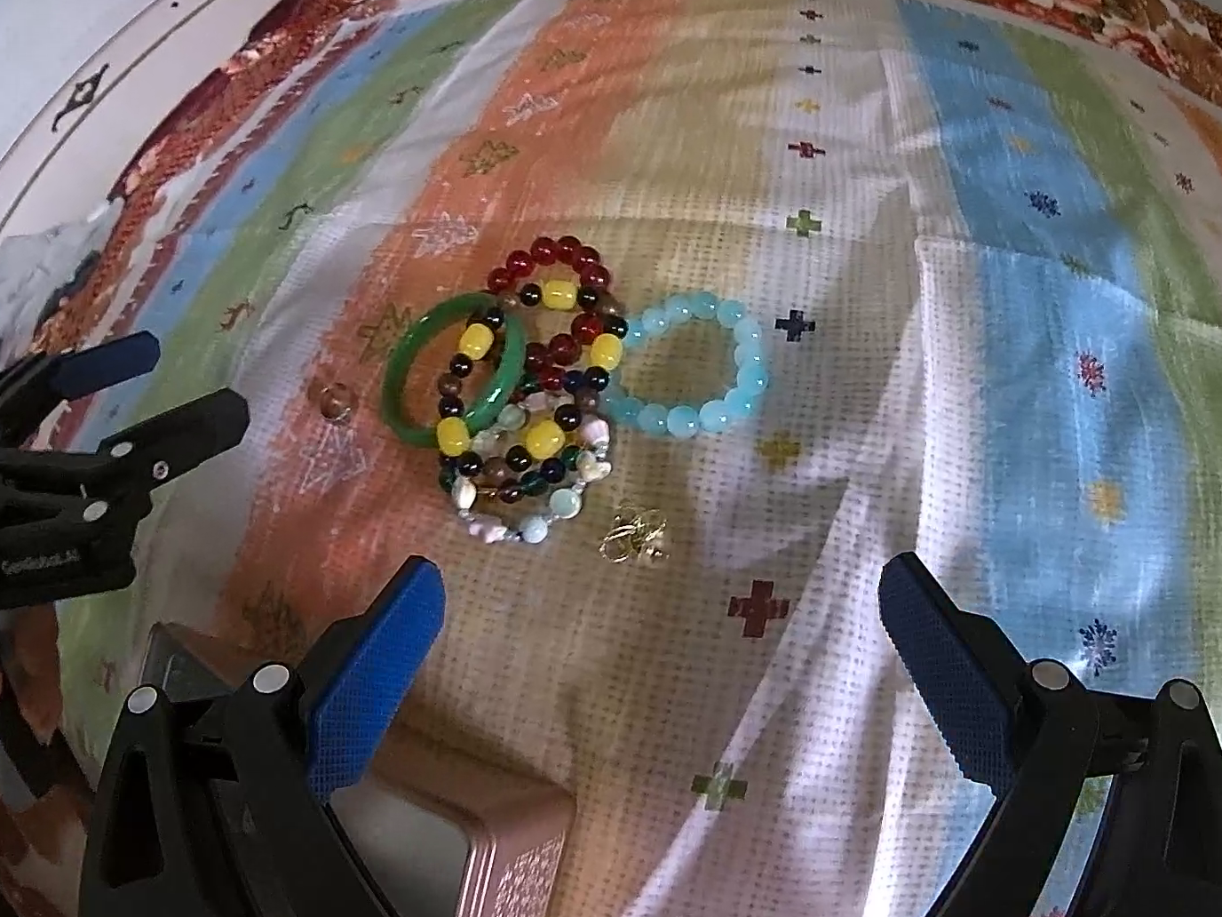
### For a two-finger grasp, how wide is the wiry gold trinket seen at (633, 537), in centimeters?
2.1 cm.

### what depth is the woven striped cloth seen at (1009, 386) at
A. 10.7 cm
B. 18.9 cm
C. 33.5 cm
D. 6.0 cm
B.

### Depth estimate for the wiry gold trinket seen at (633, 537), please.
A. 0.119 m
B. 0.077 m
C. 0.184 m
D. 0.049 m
C.

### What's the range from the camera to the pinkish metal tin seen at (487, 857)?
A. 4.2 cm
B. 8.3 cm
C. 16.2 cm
B.

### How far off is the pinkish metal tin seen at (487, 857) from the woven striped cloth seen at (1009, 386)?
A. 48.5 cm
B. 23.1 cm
B.

